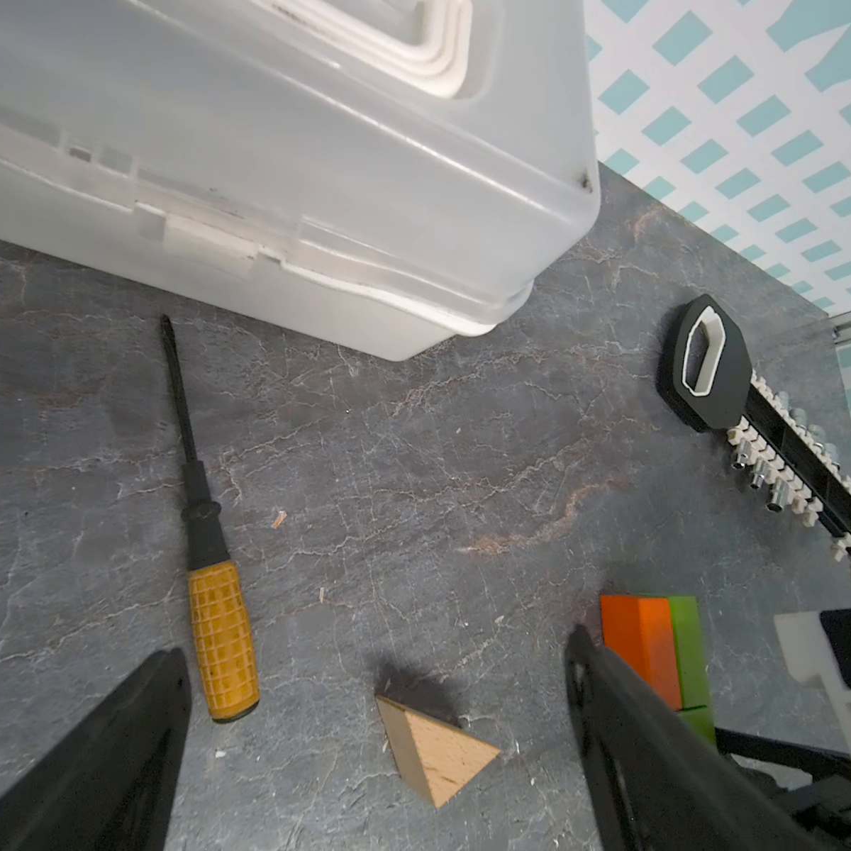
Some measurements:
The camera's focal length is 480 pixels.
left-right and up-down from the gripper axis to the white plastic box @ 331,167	Left by 1 cm and up by 9 cm.
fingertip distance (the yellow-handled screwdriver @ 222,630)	11 cm.
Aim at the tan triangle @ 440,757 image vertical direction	Down.
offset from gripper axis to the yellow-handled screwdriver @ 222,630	Left by 6 cm and down by 7 cm.
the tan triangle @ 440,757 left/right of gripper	Right.
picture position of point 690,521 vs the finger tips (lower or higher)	Higher.
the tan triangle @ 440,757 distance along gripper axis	6 cm.
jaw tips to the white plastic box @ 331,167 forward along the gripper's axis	10 cm.
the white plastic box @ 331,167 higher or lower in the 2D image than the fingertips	Higher.
